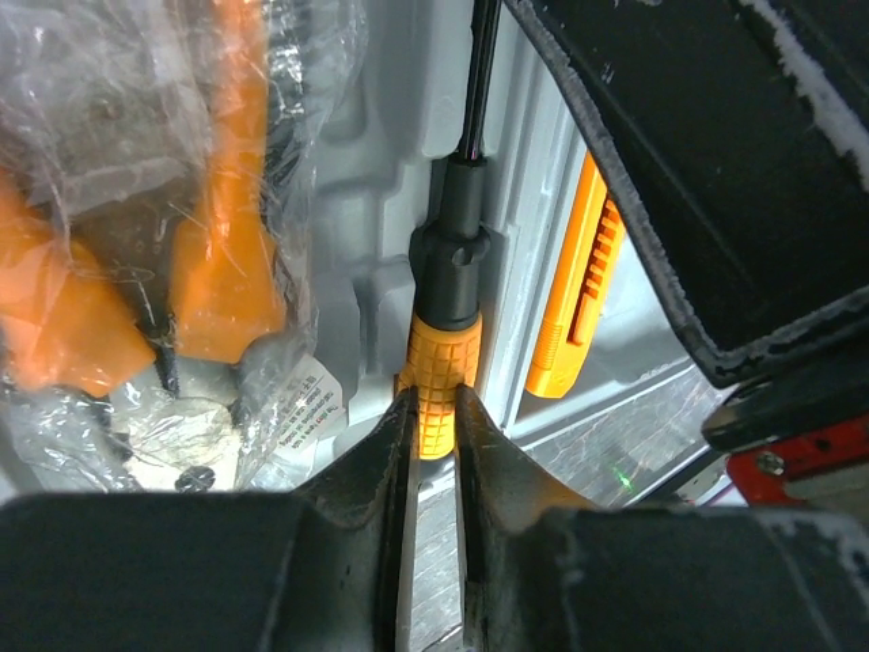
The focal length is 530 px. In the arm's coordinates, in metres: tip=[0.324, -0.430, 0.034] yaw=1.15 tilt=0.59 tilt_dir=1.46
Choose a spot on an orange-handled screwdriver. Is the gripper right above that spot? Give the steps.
Orange-handled screwdriver: at (448, 322)
Where the gripper would land: (434, 396)
Offset right in the picture ≈ 0.004 m
Offset up in the picture ≈ 0.026 m
Picture right, in the arm's axes = (cos(yaw), sin(yaw)) = (cos(1.15), sin(1.15)) = (0.408, 0.913)
Picture up, in the arm's axes = (-sin(yaw), cos(yaw)) = (-0.913, 0.408)
Move = offset right × picture right + offset up × picture up = 0.004 × (0.408, 0.913) + 0.026 × (-0.913, 0.408) = (-0.022, 0.014) m
Goal = tip + move = (0.324, -0.430) + (-0.022, 0.014) = (0.302, -0.416) m
Distance to move = √((-0.022)² + 0.014²) = 0.026 m
Lined up (within 0.02 m)? 0.026 ≥ 0.02, so no
